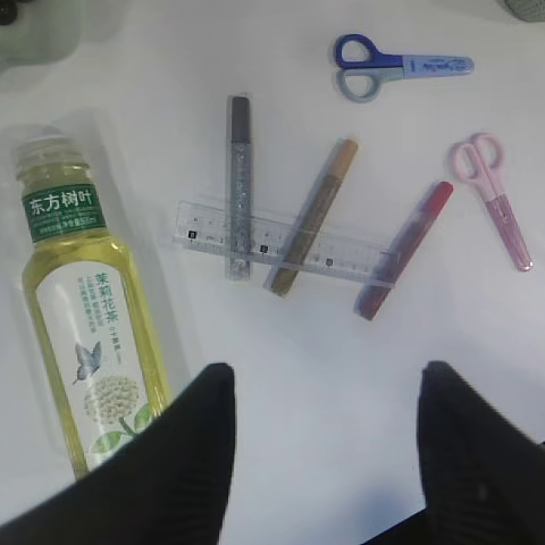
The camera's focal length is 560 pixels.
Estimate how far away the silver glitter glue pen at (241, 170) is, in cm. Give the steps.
True span ≈ 13.0 cm
Edges: (238, 280), (243, 98)
Span in pixels = √((243 - 238)² + (280 - 98)²) = 182 px
Distance = focal length × true span / span in pixels = 560 × 13.0 / 182 = 40.0 cm
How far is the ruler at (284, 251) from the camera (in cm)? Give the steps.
True span ≈ 3.2 cm
Edges: (281, 267), (290, 224)
Span in pixels = √((290 - 281)² + (267 - 224)²) = 44 px
Distance = focal length × true span / span in pixels = 560 × 3.2 / 44 = 40.7 cm
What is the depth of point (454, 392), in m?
0.102
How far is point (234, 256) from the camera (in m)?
0.392
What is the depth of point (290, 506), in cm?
40.6
